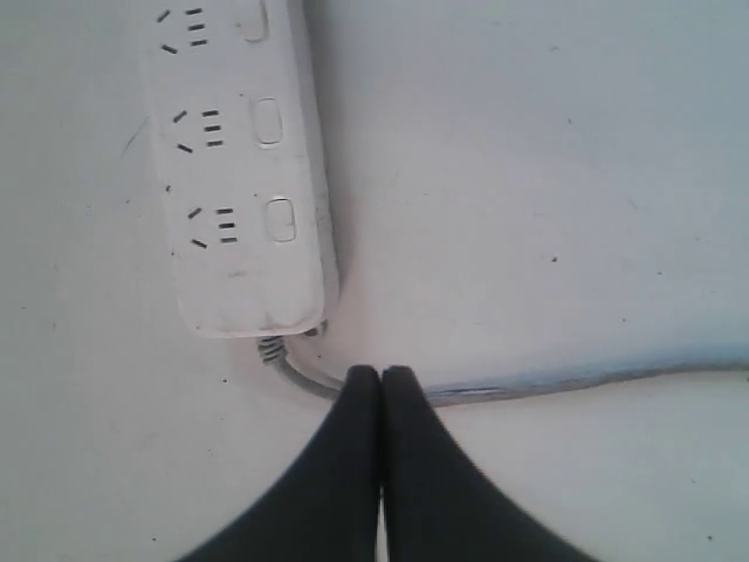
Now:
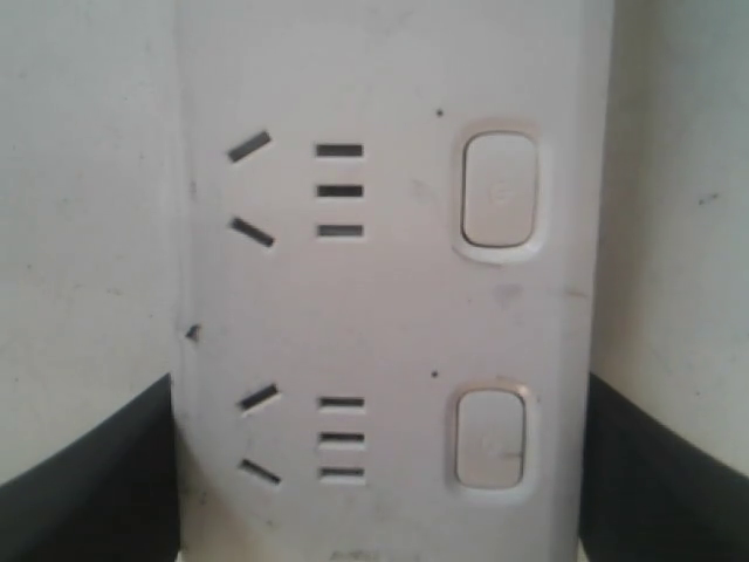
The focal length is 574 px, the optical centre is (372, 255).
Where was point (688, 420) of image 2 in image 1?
[538, 161]
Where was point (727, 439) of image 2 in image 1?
[555, 172]
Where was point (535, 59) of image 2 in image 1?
out of view
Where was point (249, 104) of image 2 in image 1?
out of view
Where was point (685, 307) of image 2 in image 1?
[544, 104]
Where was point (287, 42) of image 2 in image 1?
out of view
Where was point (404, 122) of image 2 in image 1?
out of view
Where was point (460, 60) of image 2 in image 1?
out of view
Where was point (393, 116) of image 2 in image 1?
out of view
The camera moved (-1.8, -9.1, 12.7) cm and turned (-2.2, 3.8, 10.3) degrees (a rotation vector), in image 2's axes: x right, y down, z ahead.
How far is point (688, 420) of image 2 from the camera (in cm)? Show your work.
In image 1: (538, 161)
Lens distortion: small
Corrected for the turn = (538, 161) rotated by (2.2, -3.8, -10.3) degrees = (478, 115)
Shift in y = 115 - 420 = -305 px
Pixels from centre = 115 - 255 = -140 px
Depth = (focal length * move down - pixels from centre * move ahead) / shift = (574 * (-9.1) - (-140) * 12.7) / (-305) = (-5223.4 - (-1778)) / (-305) = -3445.4 / (-305) = 11.3 cm
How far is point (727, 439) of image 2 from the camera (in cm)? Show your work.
In image 1: (555, 172)
Lens distortion: small
Corrected for the turn = (555, 172) rotated by (2.2, -3.8, -10.3) degrees = (496, 123)
Shift in y = 123 - 439 = -316 px
Pixels from centre = 123 - 255 = -132 px
Depth = (focal length * move down - pixels from centre * move ahead) / shift = (574 * (-9.1) - (-132) * 12.7) / (-316) = (-5223.4 - (-1676.4)) / (-316) = -3547 / (-316) = 11.2 cm
